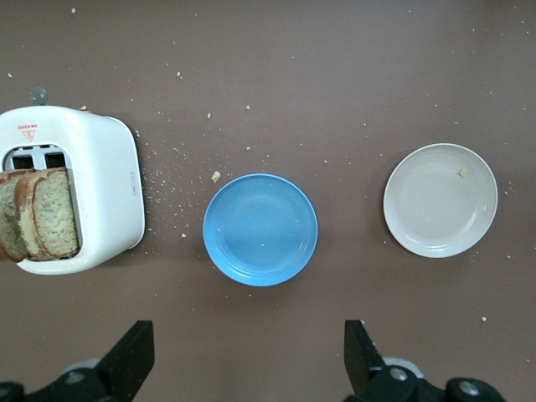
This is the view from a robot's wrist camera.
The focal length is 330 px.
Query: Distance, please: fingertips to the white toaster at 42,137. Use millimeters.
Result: roughly 397 millimeters
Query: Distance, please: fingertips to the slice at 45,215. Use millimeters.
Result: roughly 333 millimeters
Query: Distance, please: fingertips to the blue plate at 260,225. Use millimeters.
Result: roughly 414 millimeters
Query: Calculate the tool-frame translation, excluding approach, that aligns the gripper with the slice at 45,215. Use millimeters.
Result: left 253 millimeters / up 31 millimeters
